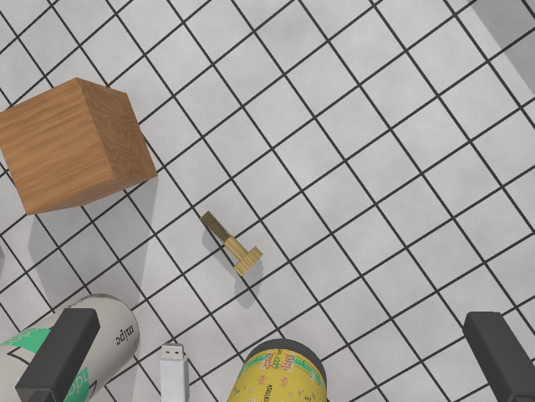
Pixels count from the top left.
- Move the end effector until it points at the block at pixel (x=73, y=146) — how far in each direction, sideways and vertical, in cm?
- left 10.6cm, then up 0.5cm
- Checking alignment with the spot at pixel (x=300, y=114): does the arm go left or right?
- right
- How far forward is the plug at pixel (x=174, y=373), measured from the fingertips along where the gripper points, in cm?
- approx. 9.4cm
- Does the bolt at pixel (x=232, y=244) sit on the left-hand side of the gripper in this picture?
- yes
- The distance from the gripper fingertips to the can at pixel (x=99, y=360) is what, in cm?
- approx. 15.9cm
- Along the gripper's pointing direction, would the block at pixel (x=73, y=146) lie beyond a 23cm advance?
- no
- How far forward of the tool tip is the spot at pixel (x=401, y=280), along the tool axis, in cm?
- approx. 11.3cm
